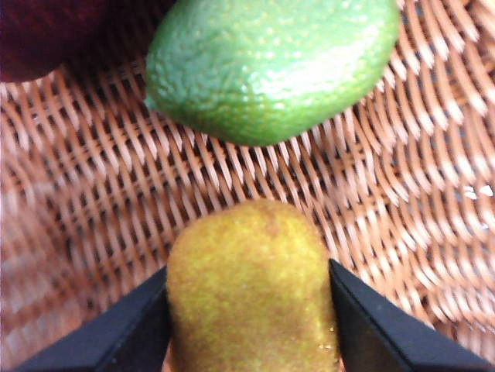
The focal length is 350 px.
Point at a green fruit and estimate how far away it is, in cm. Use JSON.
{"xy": [248, 282], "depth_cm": 10.0}
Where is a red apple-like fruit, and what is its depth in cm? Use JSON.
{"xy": [42, 31], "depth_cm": 10.5}
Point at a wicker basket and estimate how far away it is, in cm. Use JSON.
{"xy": [105, 178], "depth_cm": 14.5}
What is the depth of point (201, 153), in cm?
14.8
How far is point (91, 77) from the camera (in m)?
0.14
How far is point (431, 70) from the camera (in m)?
0.12
